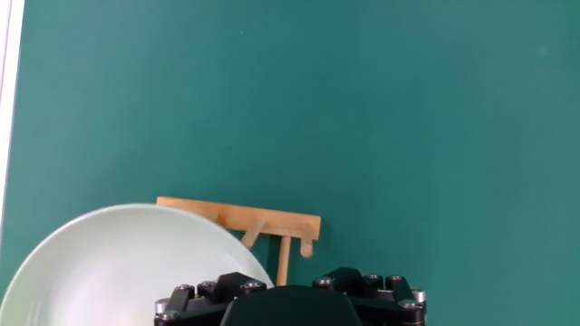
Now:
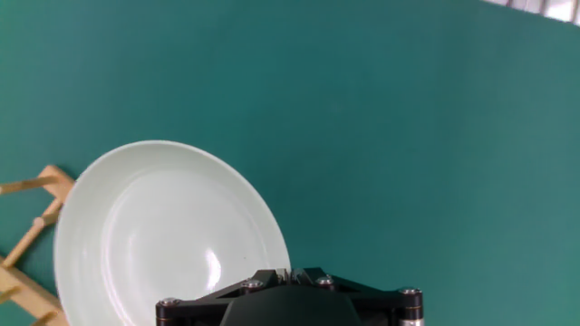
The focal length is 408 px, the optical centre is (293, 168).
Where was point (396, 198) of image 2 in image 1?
out of view
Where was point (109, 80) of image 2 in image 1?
[333, 24]
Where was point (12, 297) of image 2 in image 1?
hidden
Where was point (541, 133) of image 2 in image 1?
out of view
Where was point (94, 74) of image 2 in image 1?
[315, 19]
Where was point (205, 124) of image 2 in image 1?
[452, 66]
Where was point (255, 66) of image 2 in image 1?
out of view
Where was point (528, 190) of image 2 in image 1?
out of view
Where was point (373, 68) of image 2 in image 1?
out of view
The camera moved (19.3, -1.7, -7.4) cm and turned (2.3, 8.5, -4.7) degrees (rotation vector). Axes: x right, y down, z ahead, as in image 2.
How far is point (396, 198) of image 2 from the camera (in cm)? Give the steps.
Same point in image 1: out of view, so can't triangulate
Depth by eye ≈ 48.7 cm
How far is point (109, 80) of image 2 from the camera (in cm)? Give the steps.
Same point in image 1: (333, 24)
Lens distortion: small
Corrected for the turn = (333, 24) rotated by (-2.3, -8.5, 4.7) degrees = (283, 44)
Parallax in x = 283 − 109 = 174 px
Pixels from centre = 283 − 293 = -10 px
Depth = (focal length × move right − pixels from centre × move ahead) ÷ parallax = (408 × 19.3 − (-10) × (-7.4)) ÷ 174 = (7874.4 − 74) ÷ 174 = 7800.4 ÷ 174 = 44.8 cm
